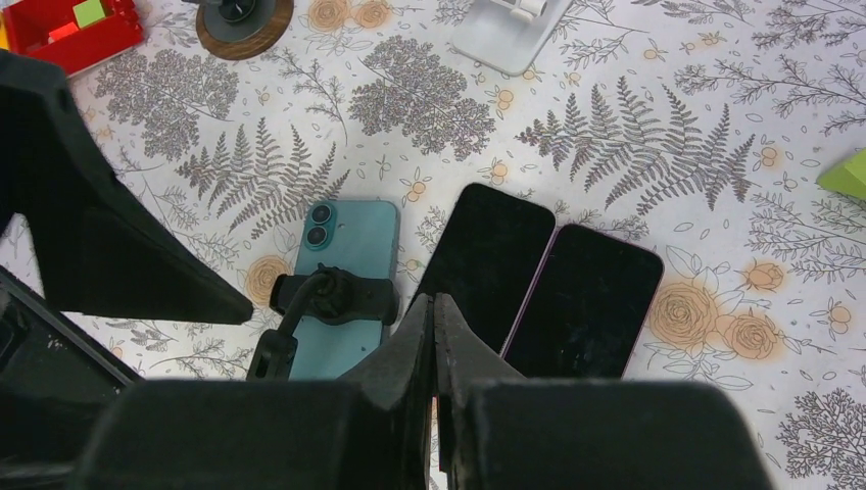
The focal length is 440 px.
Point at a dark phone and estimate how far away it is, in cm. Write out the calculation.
Position in the image: (590, 296)
Endpoints: (532, 291), (638, 334)
Span in pixels = sqrt((638 - 532)^2 + (334 - 291)^2) = 114 px
Real span: about 7.0 cm
Distance from the camera = focal length * real span / span in pixels = 440 * 7.0 / 114 = 27.0 cm
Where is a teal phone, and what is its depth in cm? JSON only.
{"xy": [350, 227], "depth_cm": 32.2}
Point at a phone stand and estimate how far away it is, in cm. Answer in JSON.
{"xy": [503, 31], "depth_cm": 33.9}
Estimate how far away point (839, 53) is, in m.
0.297
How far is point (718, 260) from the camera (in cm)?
28.2
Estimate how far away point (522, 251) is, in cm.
29.8
